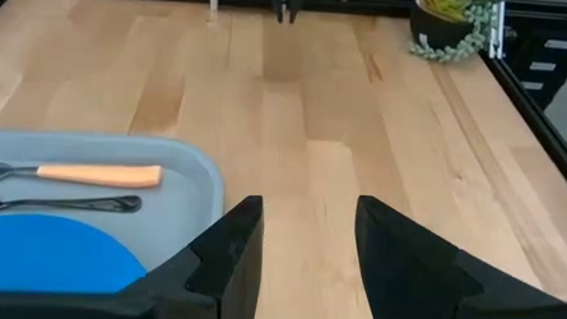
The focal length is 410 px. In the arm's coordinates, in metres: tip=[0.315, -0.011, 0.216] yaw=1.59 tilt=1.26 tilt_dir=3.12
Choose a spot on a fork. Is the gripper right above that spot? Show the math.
Fork: at (51, 172)
Where the gripper would land: below the image
Offset right in the image: about -0.195 m
Offset up in the image: about 0.207 m
Image right, in the arm's axes = (cos(yaw), sin(yaw)) = (cos(1.59), sin(1.59)) = (-0.019, 1.000)
Image up, in the arm's axes = (-sin(yaw), cos(yaw)) = (-1.000, -0.019)
Move = offset right * image right + offset up * image up = -0.195 * (-0.019, 1.000) + 0.207 * (-1.000, -0.019) = (-0.203, -0.199) m
Goal = tip + move = (0.315, -0.011) + (-0.203, -0.199) = (0.112, -0.210) m
Length of the move = sqrt((-0.203)^2 + (-0.199)^2) = 0.284 m
Lined up (within 0.02 m)? 0.284 >= 0.02, so no
